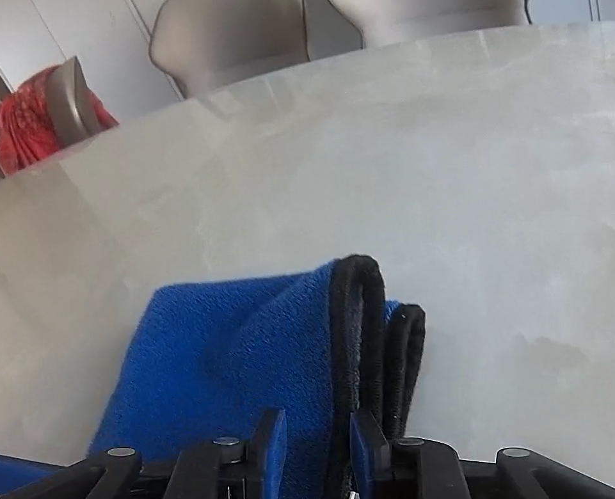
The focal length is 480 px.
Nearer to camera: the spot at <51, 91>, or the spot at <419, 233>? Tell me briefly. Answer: Pretty sure it's the spot at <419, 233>.
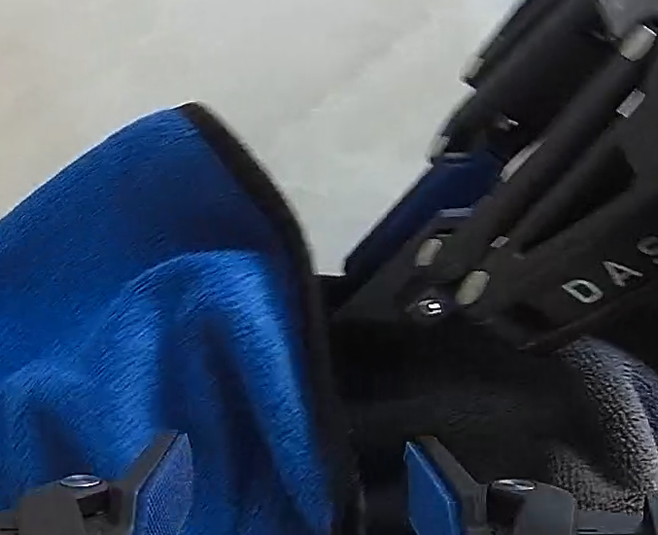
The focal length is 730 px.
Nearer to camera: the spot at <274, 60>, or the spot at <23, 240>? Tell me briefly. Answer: Pretty sure it's the spot at <23, 240>.
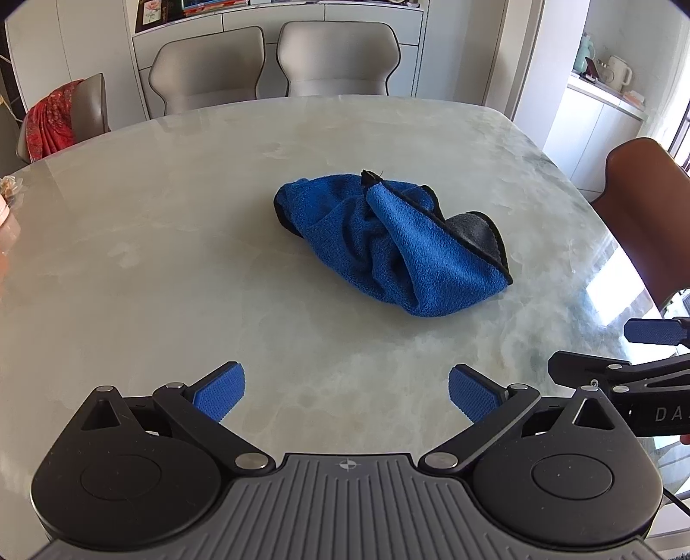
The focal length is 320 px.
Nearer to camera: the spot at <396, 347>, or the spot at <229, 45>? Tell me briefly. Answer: Pretty sure it's the spot at <396, 347>.
